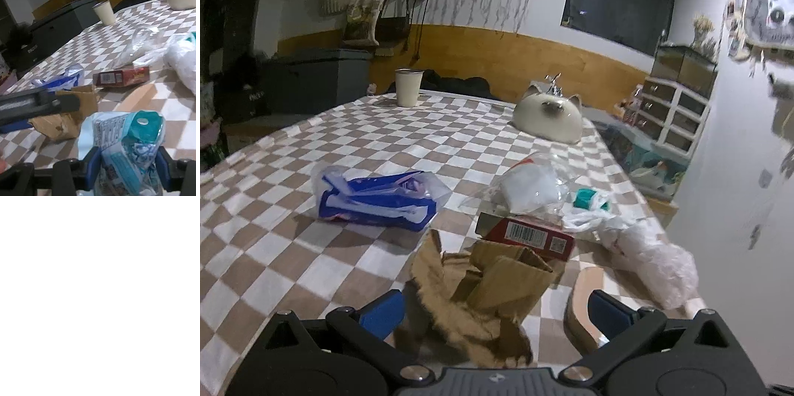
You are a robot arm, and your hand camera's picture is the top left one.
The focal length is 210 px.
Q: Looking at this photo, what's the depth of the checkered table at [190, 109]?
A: 22.4cm
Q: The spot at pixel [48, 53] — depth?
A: 215.5cm
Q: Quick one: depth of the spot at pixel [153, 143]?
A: 11.4cm
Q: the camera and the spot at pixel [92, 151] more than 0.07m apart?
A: Yes
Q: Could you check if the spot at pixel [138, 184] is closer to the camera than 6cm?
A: No
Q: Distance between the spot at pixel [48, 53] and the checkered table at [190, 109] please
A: 208.9cm
